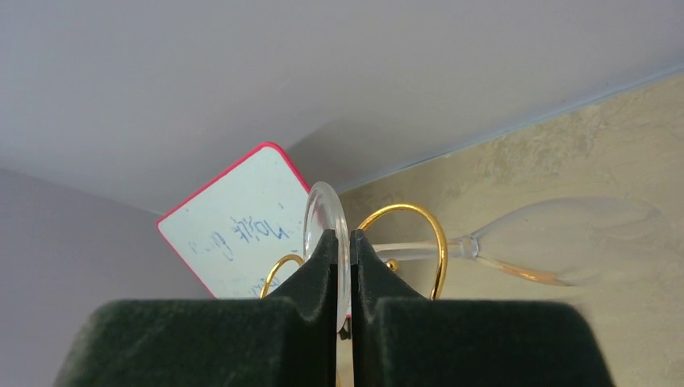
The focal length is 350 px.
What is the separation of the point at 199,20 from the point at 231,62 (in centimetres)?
6.0

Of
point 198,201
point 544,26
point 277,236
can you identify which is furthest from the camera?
point 198,201

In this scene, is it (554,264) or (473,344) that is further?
(554,264)

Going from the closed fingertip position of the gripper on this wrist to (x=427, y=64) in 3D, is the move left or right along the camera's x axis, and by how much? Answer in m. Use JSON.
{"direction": "right", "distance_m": 0.093}

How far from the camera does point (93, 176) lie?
0.725 meters

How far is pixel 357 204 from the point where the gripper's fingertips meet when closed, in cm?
52.9

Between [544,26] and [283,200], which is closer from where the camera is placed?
[544,26]

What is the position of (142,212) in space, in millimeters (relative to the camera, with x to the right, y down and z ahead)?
(-531, 34, 896)

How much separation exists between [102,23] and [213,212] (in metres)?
0.302

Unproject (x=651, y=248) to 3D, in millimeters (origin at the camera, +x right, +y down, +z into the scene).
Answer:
(316, 52, 361)

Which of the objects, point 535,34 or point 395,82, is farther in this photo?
point 395,82

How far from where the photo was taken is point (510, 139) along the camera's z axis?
50.6cm

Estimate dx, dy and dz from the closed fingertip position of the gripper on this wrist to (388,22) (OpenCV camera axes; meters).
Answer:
(0.042, -0.195, 0.204)

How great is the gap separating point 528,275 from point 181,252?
625mm

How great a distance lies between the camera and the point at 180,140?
576 millimetres

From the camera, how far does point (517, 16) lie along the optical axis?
0.344 meters

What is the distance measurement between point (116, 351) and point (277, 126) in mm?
521

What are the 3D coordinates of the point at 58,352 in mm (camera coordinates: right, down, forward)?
(-597, 316, 712)

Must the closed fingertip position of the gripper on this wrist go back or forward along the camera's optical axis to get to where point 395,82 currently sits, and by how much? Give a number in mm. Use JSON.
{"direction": "forward", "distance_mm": 286}

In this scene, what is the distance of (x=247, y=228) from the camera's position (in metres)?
0.563

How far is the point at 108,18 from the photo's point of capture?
356 mm

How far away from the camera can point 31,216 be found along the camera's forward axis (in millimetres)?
732

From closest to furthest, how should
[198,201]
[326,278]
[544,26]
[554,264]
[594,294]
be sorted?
[326,278]
[544,26]
[594,294]
[554,264]
[198,201]

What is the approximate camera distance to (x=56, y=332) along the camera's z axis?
0.718 m

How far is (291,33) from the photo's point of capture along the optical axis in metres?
0.370

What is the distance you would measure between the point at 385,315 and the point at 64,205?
983 mm

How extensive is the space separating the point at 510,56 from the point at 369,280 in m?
0.394
